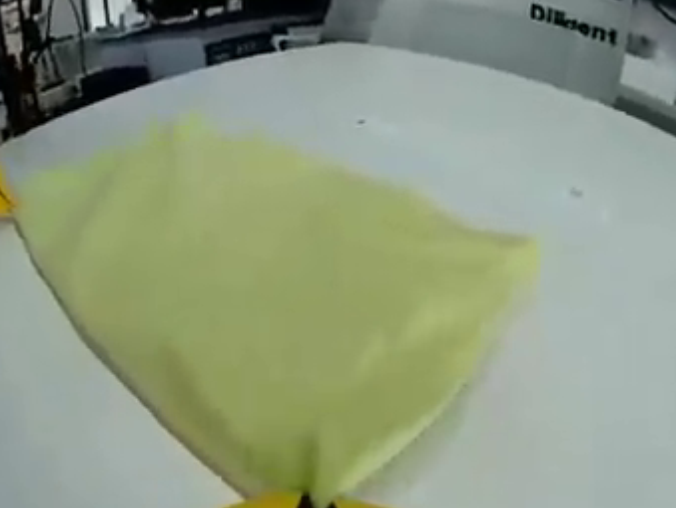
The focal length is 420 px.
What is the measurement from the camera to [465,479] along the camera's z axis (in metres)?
0.134

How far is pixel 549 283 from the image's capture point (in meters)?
0.229

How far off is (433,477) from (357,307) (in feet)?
0.276

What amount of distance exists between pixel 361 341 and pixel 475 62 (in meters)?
1.057

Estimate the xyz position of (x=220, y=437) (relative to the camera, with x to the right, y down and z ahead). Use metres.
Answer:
(-0.043, 0.068, 0.141)

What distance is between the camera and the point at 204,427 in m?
0.145

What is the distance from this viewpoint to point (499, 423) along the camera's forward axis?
0.505ft

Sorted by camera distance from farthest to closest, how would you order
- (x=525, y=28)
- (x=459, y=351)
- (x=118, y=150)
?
(x=525, y=28) > (x=118, y=150) > (x=459, y=351)

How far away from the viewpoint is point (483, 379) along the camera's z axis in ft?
0.566

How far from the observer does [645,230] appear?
0.969ft

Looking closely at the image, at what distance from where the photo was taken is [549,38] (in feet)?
2.855

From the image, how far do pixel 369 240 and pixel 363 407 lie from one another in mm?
110

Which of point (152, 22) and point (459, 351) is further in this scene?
point (152, 22)

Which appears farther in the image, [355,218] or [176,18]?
[176,18]

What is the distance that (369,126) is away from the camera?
1.428 ft

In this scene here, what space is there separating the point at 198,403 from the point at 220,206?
0.509 ft

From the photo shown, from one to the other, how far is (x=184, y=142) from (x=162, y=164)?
0.162 ft

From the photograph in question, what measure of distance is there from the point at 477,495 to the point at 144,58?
2.694m

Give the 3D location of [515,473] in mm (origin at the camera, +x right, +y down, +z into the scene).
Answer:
(70, 81, 135)

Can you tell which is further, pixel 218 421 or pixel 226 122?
pixel 226 122

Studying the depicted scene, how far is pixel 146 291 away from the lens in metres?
0.202

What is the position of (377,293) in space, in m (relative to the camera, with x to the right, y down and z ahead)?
(0.019, 0.019, 0.200)

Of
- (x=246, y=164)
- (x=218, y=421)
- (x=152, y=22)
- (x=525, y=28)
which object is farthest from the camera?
(x=152, y=22)
